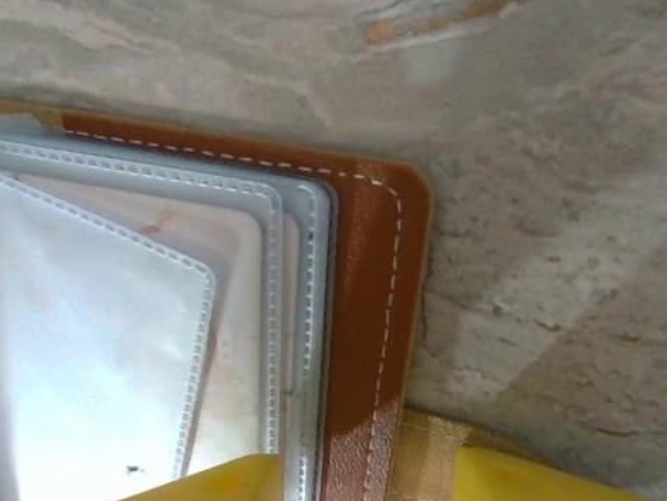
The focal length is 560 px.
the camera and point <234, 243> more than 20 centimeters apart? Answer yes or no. No
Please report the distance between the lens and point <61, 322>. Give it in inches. 3.8 inches
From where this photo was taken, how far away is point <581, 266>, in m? 0.074 meters
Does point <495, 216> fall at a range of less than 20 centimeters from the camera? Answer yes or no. Yes
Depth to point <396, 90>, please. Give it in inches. 2.9 inches
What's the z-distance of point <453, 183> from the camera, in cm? 7.6 centimeters
